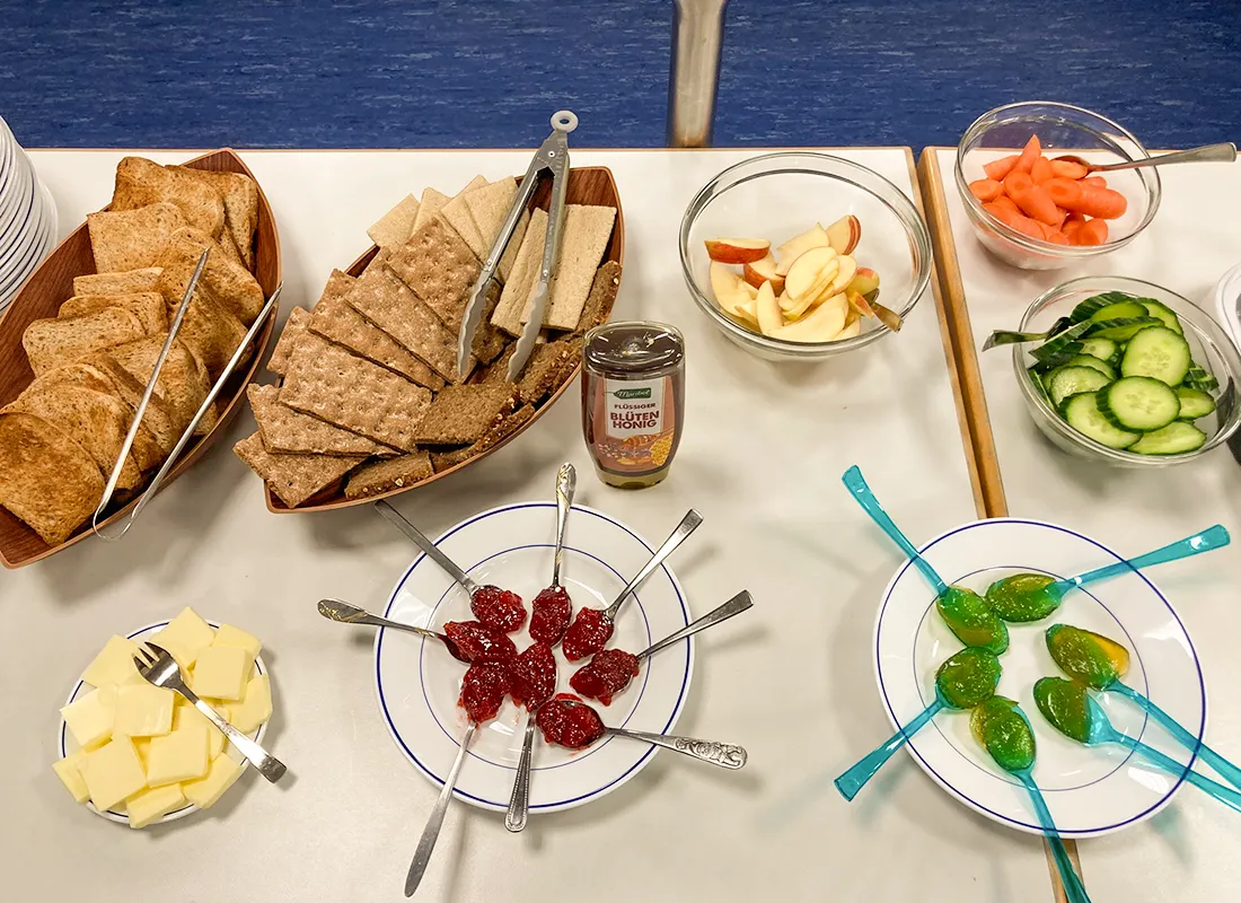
the glass bowl at column 794, row 211 or the metal serving tongs at column 193, row 420 in front ... metal serving tongs
range to the wooden oval bowl at column 575, row 194 (millimetres) ... 965
distance camera to the white plate with blue rim at column 1027, row 659 (millimetres) ... 815
the glass bowl of apple slices at column 802, row 256 observed depth (millimetres) ... 922
depth at the surface at column 1023, row 592 (millimetres) ... 815
